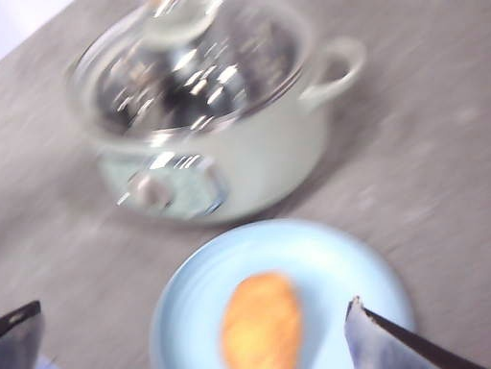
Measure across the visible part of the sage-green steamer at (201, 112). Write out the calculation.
Actual span ~ 23.6 cm
Edges: (72, 112), (326, 112)
Span in pixels = 326 - 72 = 254 px
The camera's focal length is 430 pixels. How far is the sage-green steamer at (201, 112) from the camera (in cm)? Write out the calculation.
Distance from the camera = focal length * actual span / span in pixels = 430 * 23.6 / 254 = 40.0 cm
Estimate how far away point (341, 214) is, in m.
0.419
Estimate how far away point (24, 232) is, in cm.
52.4
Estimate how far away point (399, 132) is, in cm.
45.9
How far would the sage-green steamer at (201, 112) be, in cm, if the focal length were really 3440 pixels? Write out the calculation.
Distance from the camera = focal length * actual span / span in pixels = 3440 * 23.6 / 254 = 319.6 cm
